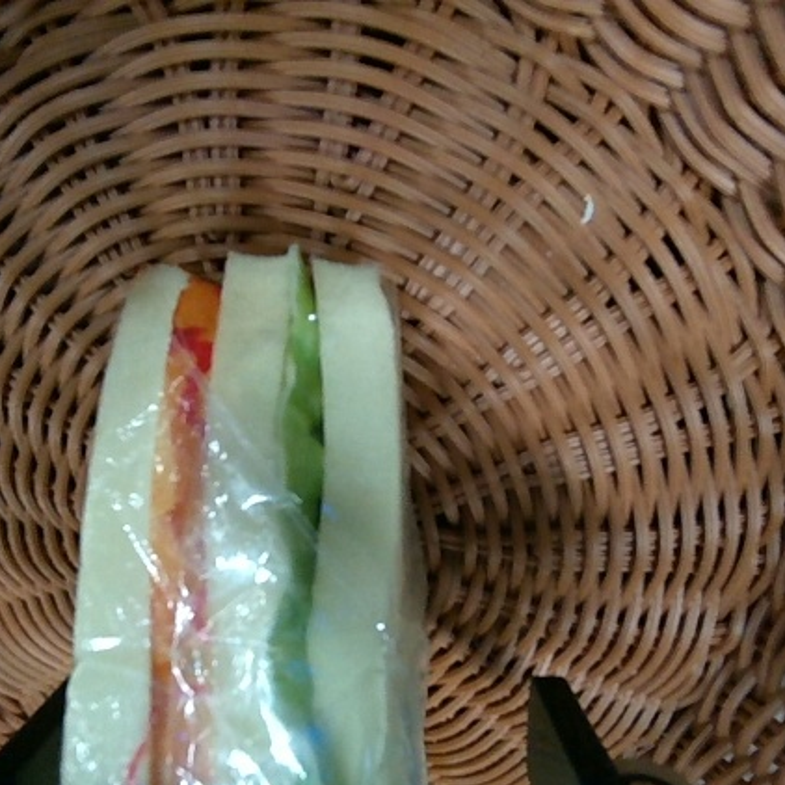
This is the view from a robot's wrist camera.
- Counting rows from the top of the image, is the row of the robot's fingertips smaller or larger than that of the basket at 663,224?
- The row number is larger for the robot's fingertips.
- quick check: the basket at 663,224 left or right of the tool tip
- To grasp the basket at 663,224, the jaws have to slide right.
